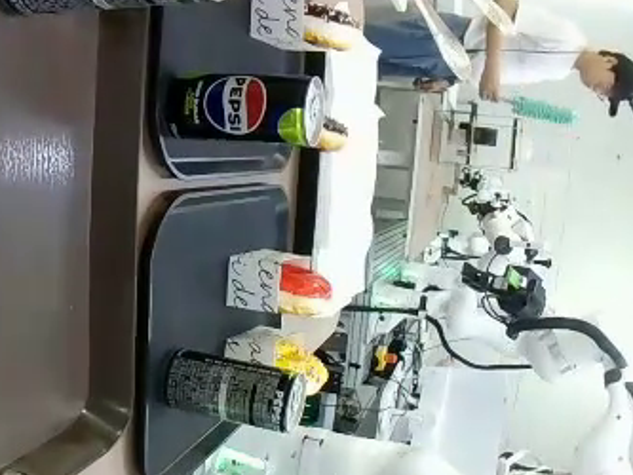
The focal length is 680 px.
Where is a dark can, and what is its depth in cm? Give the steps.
Location: (234, 107)
Edge pixels: (166, 107), (324, 111)
Span in the image = √((324 − 166)² + (111 − 107)²) = 158 px
Actual span ≈ 11.9 cm
Distance from the camera = focal length × actual span ÷ span in the image = 680 × 11.9 ÷ 158 = 51.2 cm
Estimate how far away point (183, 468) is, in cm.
64.1
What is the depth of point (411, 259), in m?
2.875
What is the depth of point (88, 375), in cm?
46.5
